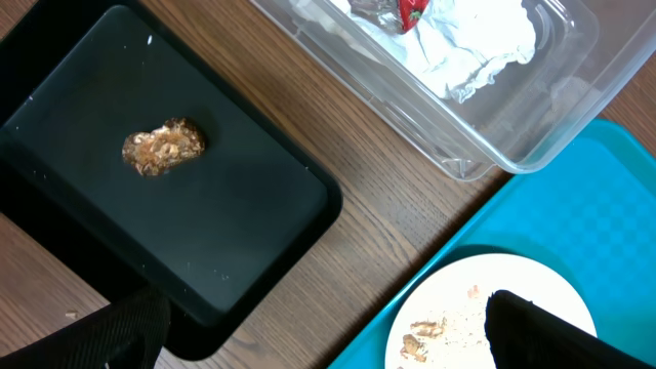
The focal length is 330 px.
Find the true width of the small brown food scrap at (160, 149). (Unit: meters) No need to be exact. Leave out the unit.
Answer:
0.03
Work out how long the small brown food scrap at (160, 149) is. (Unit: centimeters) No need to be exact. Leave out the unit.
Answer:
6
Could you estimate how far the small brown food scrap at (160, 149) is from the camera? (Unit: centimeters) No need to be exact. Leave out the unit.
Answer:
27
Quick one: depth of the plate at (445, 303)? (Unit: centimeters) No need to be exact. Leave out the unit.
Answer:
30
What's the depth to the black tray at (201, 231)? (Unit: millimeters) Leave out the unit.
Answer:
294
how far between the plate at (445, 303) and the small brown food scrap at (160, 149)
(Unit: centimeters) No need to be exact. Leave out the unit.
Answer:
28
